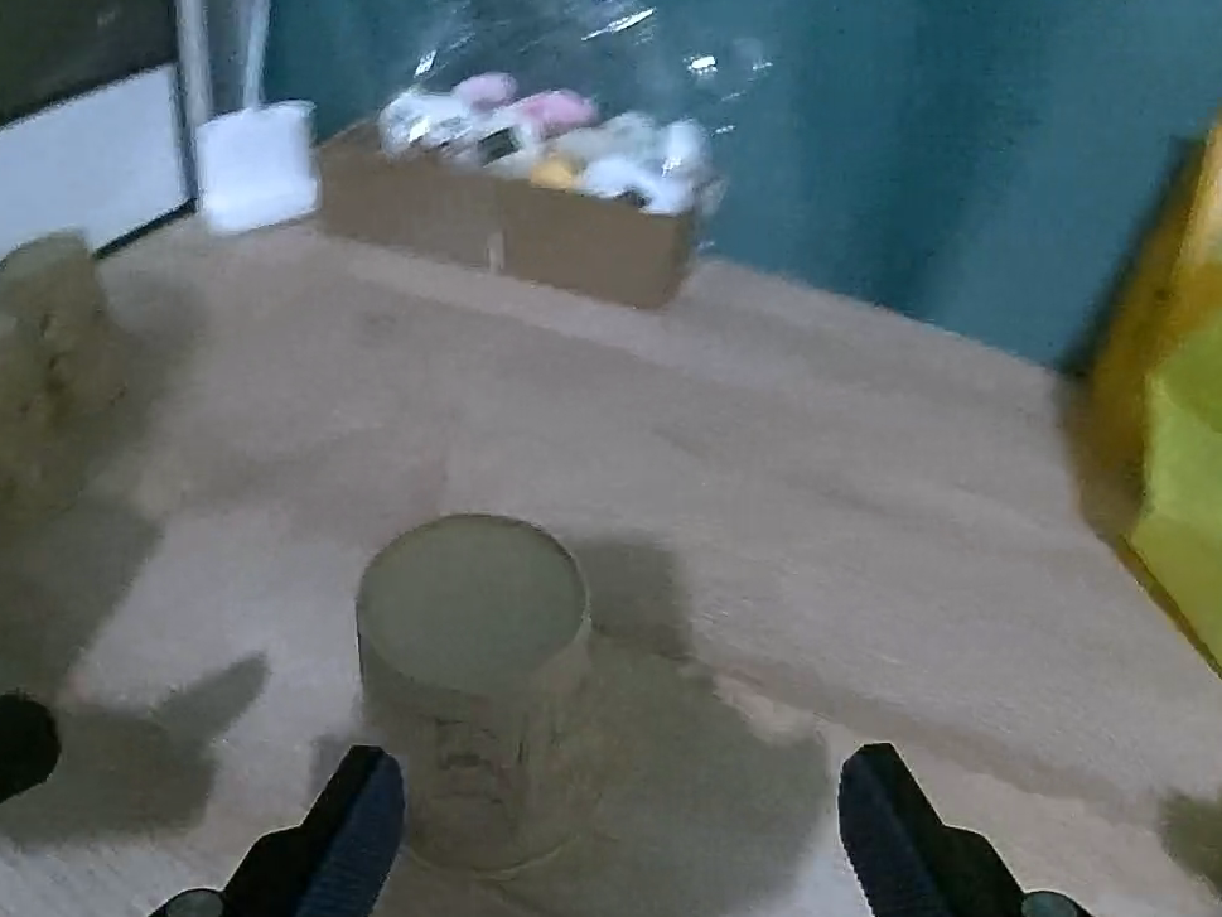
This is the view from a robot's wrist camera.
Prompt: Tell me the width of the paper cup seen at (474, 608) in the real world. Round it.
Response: Probably around 5 centimeters.

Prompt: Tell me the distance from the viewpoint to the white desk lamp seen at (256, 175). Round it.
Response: Close to 50 centimeters.

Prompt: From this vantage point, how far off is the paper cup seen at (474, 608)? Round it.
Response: Roughly 17 centimeters from the viewpoint.

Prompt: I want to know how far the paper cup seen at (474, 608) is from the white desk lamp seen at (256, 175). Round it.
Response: I get 50 centimeters.

